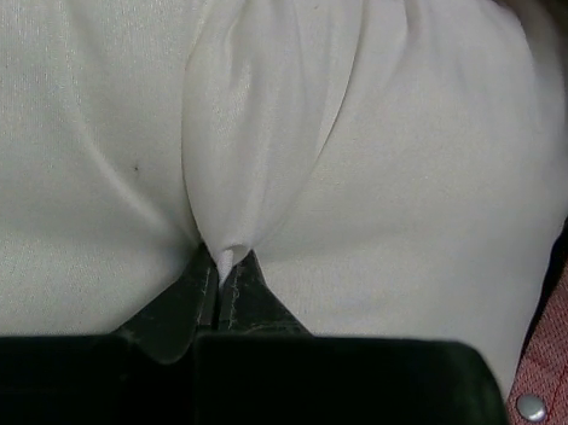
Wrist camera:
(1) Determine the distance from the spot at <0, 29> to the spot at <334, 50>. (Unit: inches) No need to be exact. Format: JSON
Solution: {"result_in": 4}
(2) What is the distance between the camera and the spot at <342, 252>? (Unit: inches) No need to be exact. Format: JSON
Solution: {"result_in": 6}
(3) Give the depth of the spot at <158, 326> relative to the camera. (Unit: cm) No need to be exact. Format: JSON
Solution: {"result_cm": 8}
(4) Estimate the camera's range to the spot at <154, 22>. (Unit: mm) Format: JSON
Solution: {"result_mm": 117}
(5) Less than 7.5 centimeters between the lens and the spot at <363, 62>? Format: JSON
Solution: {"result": false}
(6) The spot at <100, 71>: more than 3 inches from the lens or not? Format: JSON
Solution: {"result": true}
